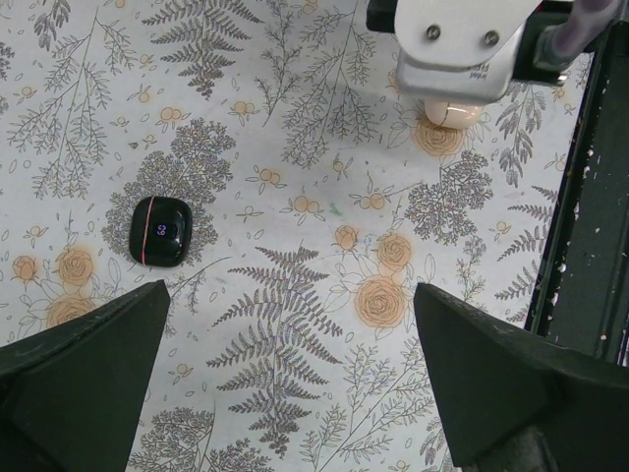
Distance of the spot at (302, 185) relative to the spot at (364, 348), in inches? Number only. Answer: 5.4
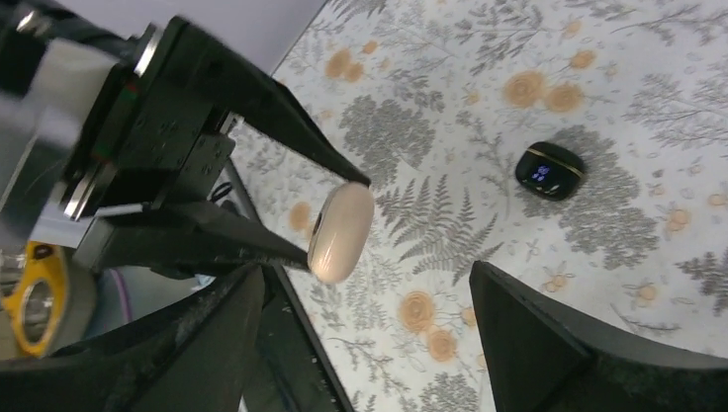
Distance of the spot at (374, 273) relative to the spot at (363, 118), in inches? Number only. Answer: 7.8
